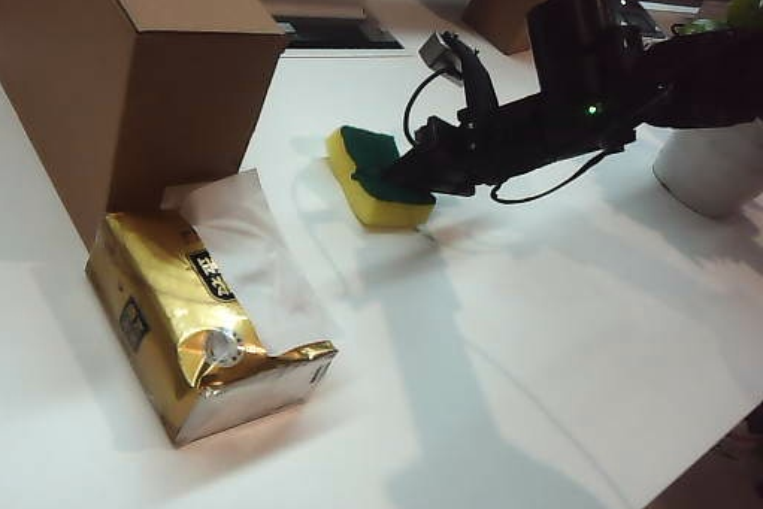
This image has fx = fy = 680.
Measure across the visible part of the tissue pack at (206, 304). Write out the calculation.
True size ~ 14.0 cm
Edge pixels: (160, 211), (262, 415)
Apparent size = sqrt((262 - 160)**2 + (415 - 211)**2) = 228 px
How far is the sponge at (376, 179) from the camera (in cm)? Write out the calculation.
True size ~ 10.8 cm
Edge pixels: (341, 128), (408, 225)
Apparent size = sqrt((408 - 341)**2 + (225 - 128)**2) = 118 px
Distance = focal length * true size / apparent size = 680 * 10.8 / 118 = 62.2 cm
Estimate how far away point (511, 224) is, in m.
0.69
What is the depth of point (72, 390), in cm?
38.7
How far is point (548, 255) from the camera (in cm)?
67.5
